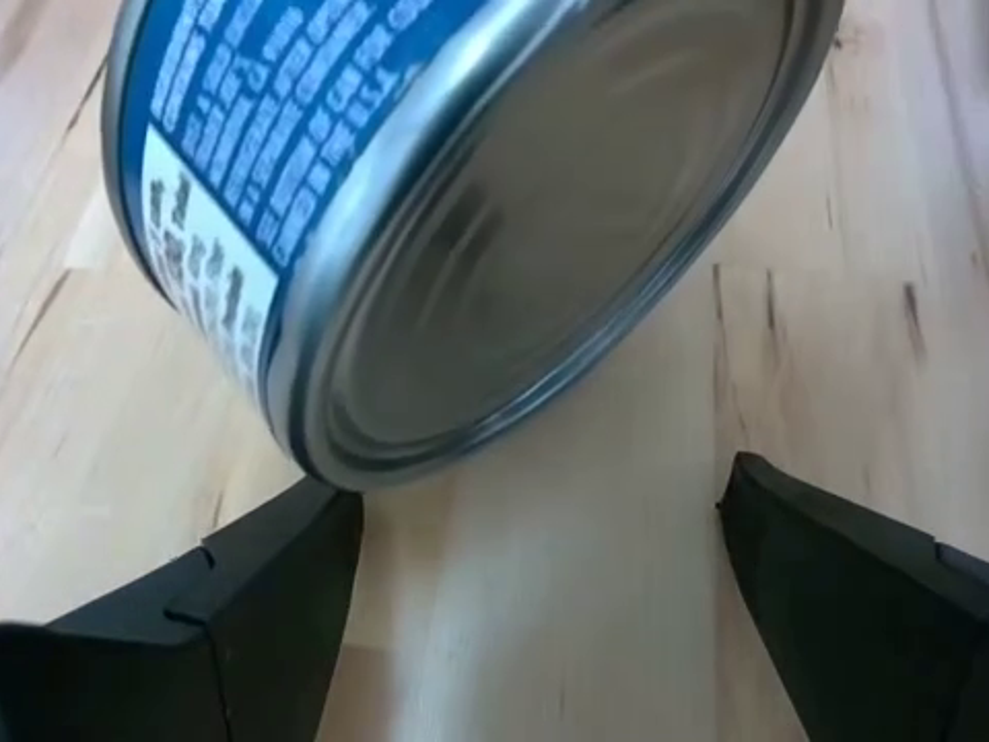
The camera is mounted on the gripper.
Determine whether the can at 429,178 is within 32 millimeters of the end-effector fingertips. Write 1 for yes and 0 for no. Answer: 0
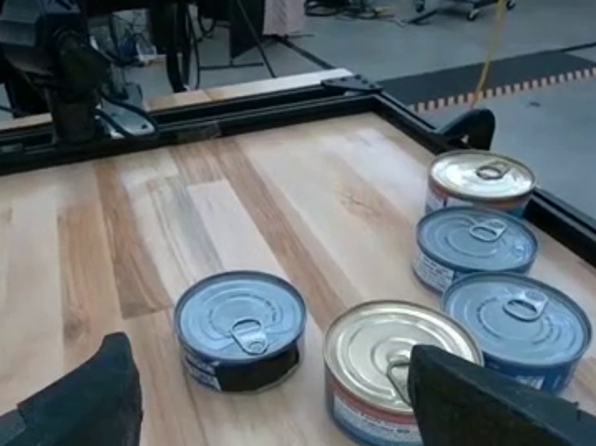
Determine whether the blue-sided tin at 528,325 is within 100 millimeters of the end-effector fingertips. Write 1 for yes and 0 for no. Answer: 0
